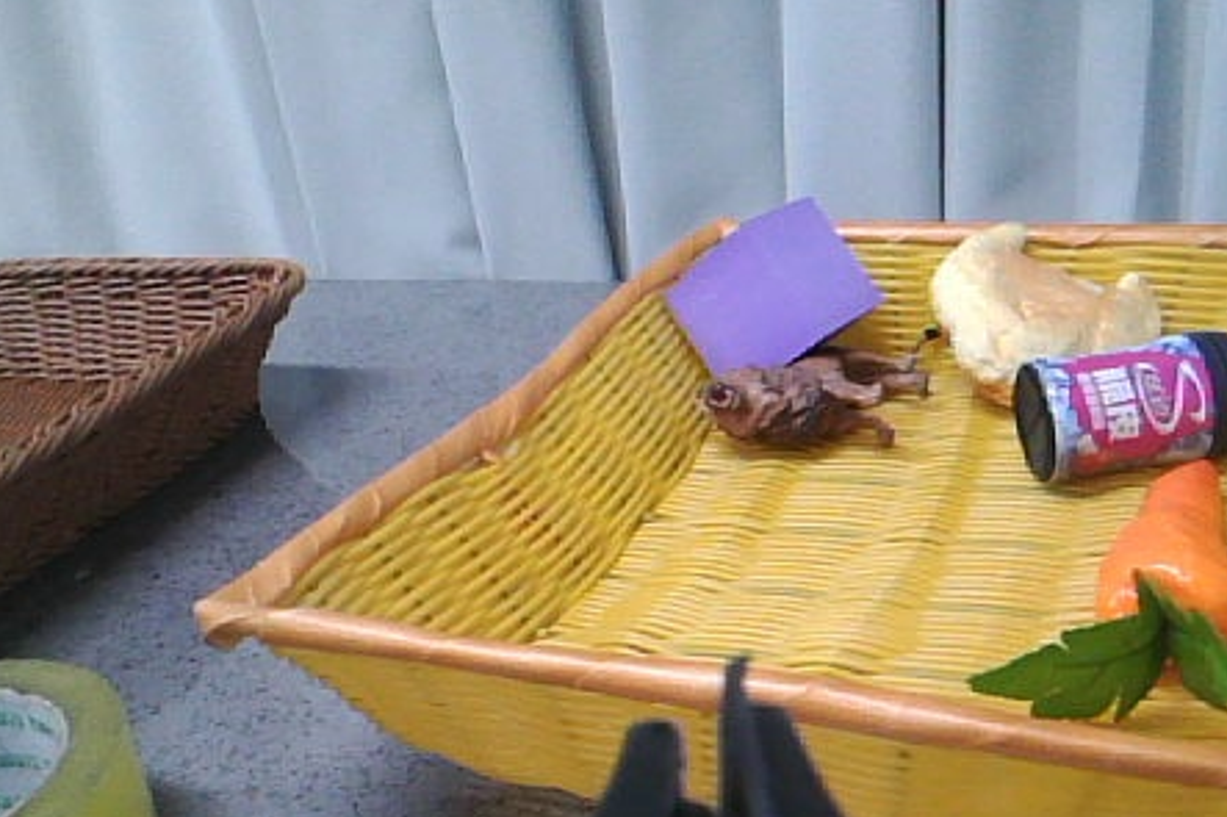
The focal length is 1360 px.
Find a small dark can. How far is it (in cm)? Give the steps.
Location: (1178, 397)
Endpoints: (1130, 348), (1150, 462)
Apparent size = sqrt((1150 - 1130)^2 + (462 - 348)^2) = 116 px
True size ≈ 4.3 cm
Distance from the camera = focal length * true size / apparent size = 1360 * 4.3 / 116 = 50.4 cm
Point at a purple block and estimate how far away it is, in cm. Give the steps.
Location: (779, 283)
Endpoints: (692, 343), (842, 243)
Apparent size = sqrt((842 - 692)^2 + (343 - 243)^2) = 180 px
True size ≈ 7.9 cm
Distance from the camera = focal length * true size / apparent size = 1360 * 7.9 / 180 = 59.7 cm
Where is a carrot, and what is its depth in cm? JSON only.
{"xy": [1172, 541], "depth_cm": 39.8}
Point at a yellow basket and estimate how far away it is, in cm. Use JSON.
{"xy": [549, 582], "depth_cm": 46.5}
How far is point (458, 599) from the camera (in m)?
0.425
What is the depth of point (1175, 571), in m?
0.378
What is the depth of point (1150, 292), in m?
0.588
